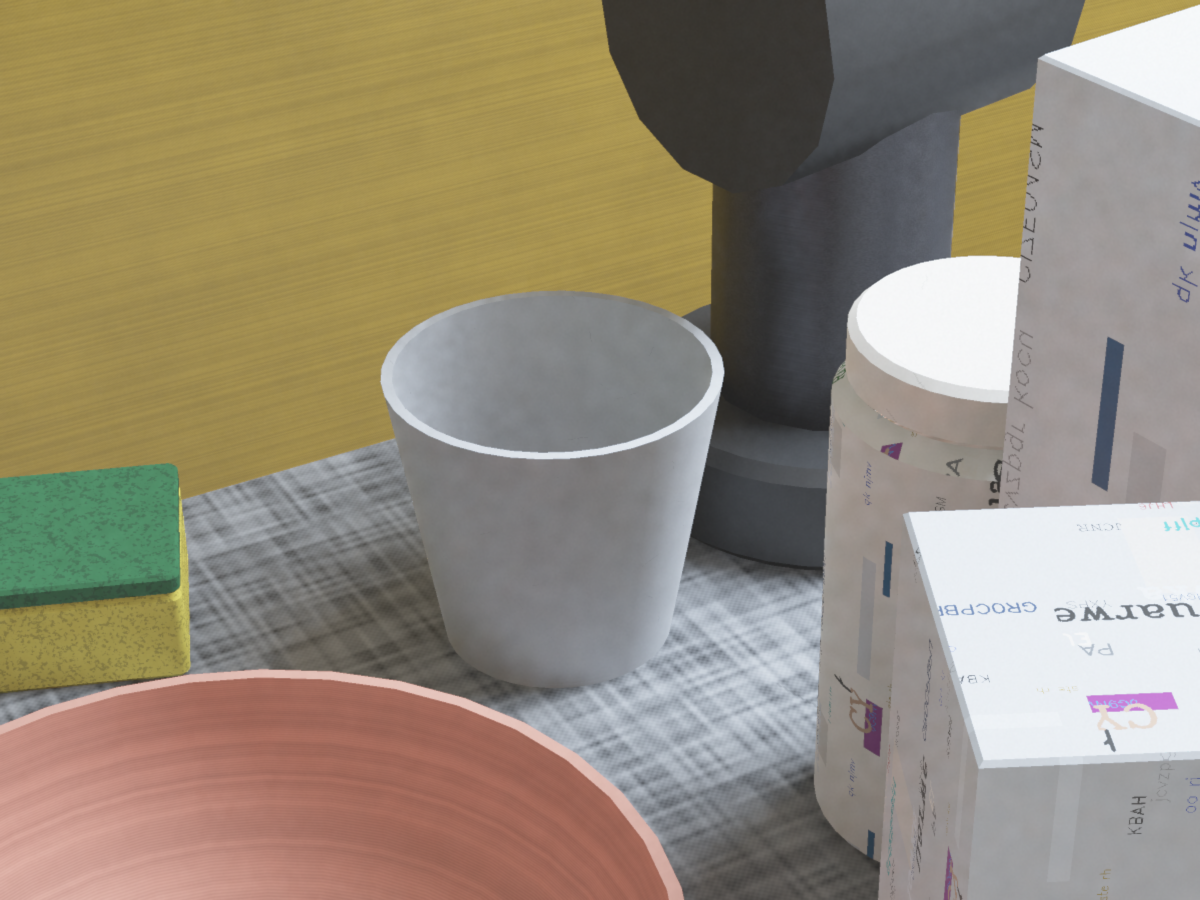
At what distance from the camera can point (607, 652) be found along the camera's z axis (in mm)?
661

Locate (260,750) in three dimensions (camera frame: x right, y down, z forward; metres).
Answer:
(-0.079, 0.070, 0.562)

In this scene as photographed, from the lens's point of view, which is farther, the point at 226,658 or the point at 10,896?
the point at 226,658

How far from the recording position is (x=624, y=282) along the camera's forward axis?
3.573 ft

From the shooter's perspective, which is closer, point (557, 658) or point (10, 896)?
point (10, 896)

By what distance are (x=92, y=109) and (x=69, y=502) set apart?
28.0cm

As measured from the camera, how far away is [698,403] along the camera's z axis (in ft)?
2.178

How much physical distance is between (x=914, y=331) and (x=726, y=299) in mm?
173

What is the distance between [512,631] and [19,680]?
136mm

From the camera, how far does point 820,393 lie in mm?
707

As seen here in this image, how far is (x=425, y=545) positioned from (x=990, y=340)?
19.0cm

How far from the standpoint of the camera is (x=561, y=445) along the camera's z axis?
70.3 cm

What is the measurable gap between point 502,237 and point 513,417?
14.03 inches

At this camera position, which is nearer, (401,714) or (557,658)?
(401,714)

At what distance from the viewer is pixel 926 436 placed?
53.3 centimetres

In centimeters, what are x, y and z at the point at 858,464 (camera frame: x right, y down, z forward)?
(5.8, 0.3, 54.7)

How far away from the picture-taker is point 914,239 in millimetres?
688

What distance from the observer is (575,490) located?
0.619 metres

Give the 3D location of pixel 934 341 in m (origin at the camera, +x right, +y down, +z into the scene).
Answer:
(0.074, -0.024, 0.540)

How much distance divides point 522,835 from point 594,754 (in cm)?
9.9

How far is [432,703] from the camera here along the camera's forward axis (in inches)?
21.61
